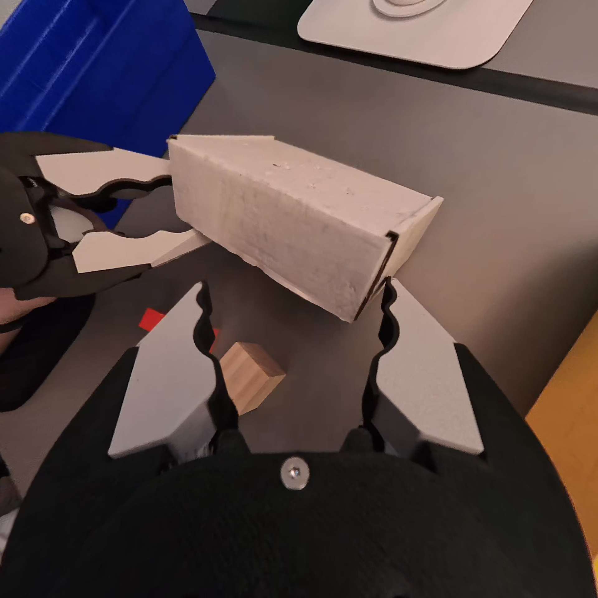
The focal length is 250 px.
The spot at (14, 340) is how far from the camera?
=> Around 289 mm.
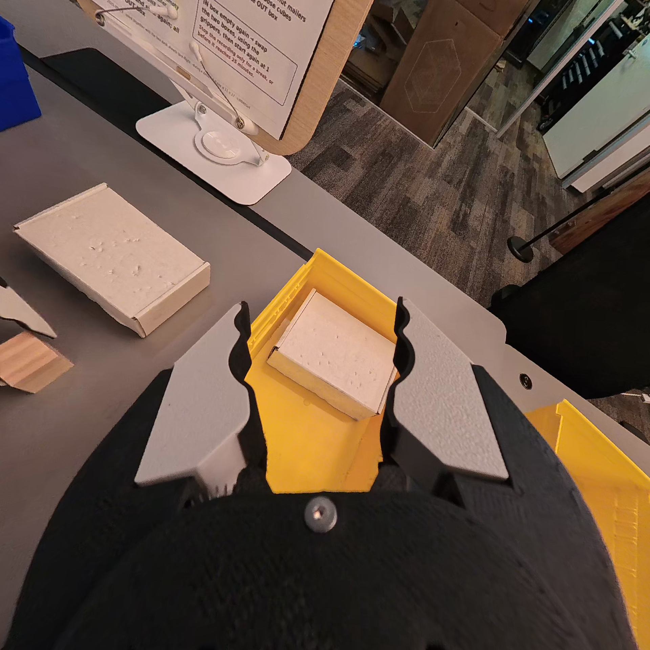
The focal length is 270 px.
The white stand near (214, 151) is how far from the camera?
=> Around 471 mm.
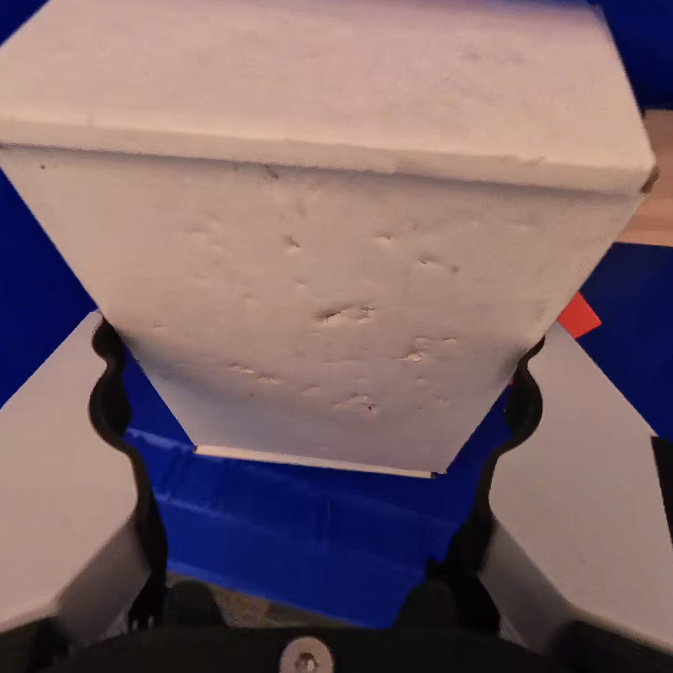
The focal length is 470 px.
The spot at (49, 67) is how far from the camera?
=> Around 71 mm.
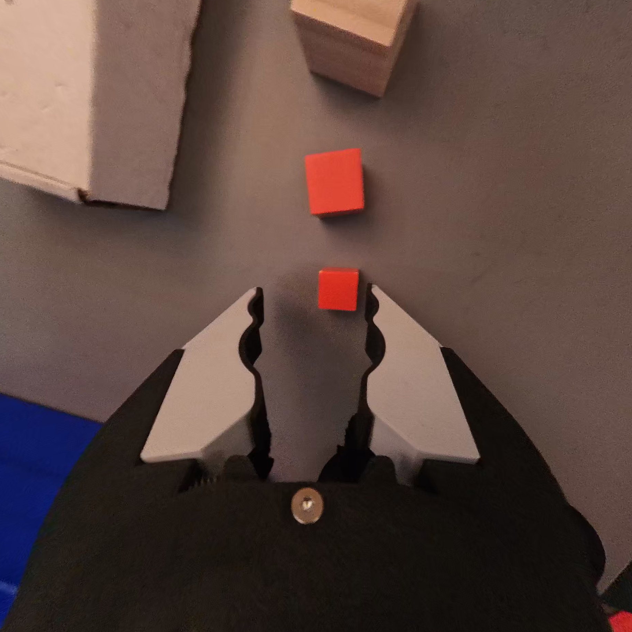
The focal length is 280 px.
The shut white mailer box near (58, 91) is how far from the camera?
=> Around 104 mm.
